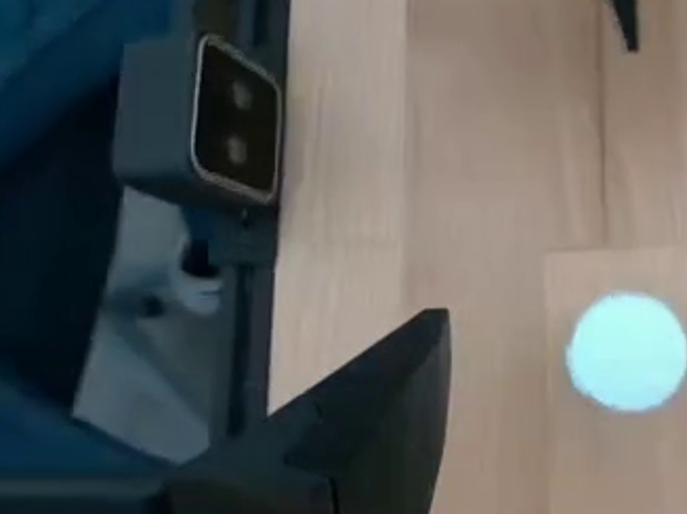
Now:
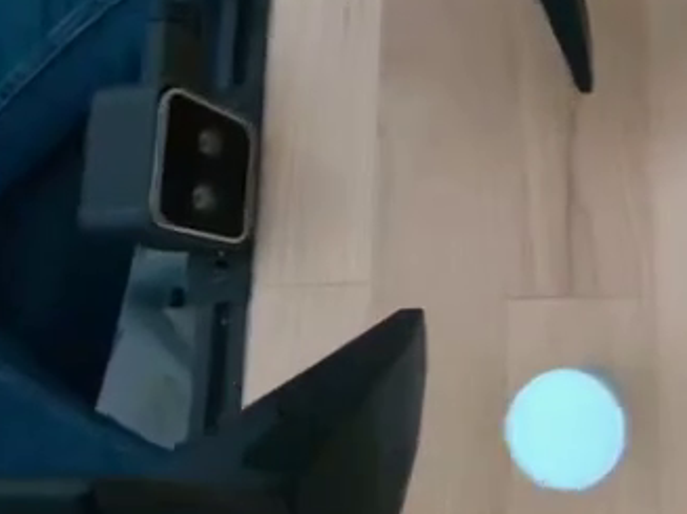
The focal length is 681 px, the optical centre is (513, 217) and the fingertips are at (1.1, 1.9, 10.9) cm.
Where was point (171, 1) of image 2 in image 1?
out of view
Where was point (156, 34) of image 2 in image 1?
out of view
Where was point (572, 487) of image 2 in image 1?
[632, 408]
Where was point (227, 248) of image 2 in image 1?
[252, 208]
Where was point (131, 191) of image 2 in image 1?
[167, 137]
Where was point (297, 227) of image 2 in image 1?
[325, 188]
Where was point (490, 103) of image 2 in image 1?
[523, 63]
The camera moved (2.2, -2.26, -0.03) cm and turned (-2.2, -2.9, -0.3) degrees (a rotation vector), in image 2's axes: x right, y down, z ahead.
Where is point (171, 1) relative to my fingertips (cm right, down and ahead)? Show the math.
Same point in image 1: out of view, so can't triangulate
Estimated depth ≈ 22.1 cm
Right of the camera = (x - centre x) × depth / focal length = (171 - 513) × 22.1 / 681 = -11.1 cm
Down from the camera = (y - centre y) × depth / focal length = (1 - 217) × 22.1 / 681 = -7.0 cm
Offset = (right, down, depth) - fingertips = (-11.1, -7.0, 22.1) - (1.1, 1.9, 10.9) = (-12.2, -8.9, 11.2) cm
Between the fingers? no
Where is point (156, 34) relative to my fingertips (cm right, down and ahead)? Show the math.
Same point in image 1: out of view, so can't triangulate
Estimated depth ≈ 21.1 cm
Right of the camera = (x - centre x) × depth / focal length = (156 - 513) × 21.1 / 681 = -11.1 cm
Down from the camera = (y - centre y) × depth / focal length = (34 - 217) × 21.1 / 681 = -5.7 cm
Offset = (right, down, depth) - fingertips = (-11.1, -5.7, 21.1) - (1.1, 1.9, 10.9) = (-12.2, -7.6, 10.2) cm
Between the fingers? no
